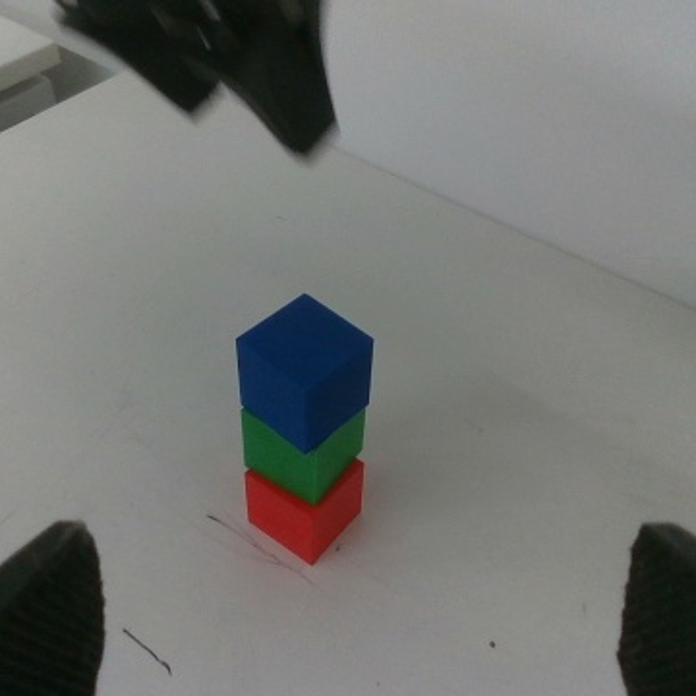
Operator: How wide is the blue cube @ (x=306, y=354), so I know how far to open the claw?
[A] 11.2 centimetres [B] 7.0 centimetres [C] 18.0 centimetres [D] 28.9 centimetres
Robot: B
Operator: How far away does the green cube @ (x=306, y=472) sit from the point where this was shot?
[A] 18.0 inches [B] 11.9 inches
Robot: A
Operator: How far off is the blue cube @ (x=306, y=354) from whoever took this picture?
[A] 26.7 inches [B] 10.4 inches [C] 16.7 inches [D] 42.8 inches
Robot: C
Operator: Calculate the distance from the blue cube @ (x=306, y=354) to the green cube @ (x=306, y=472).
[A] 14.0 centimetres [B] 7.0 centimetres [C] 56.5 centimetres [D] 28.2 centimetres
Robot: B
